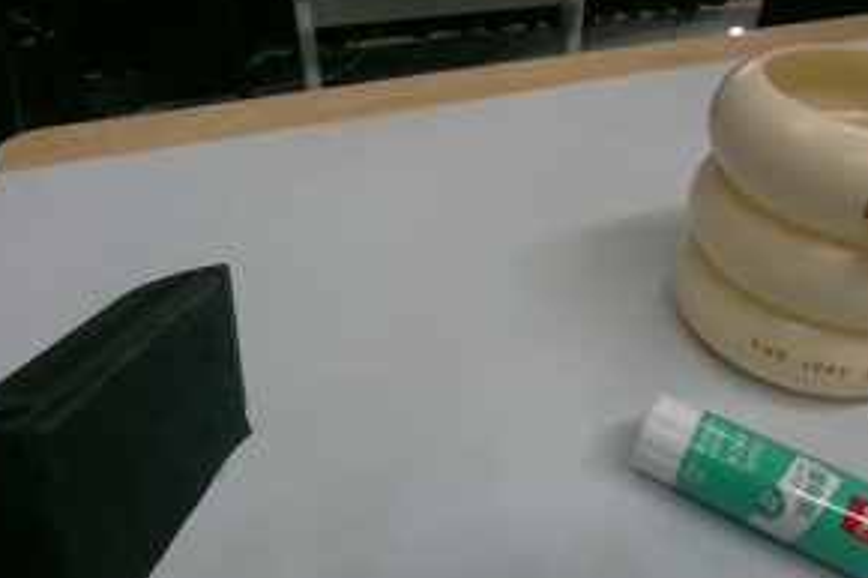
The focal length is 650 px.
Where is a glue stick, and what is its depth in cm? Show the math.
Pixel: (824, 507)
Endpoints: (806, 552), (845, 471)
Apparent span = sqrt((845 - 806)^2 + (552 - 471)^2) = 90 px
Real span ≈ 2.5 cm
Distance = focal length * real span / apparent span = 650 * 2.5 / 90 = 18.1 cm
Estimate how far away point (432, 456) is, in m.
0.210
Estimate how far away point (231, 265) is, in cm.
28.3
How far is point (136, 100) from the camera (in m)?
1.803
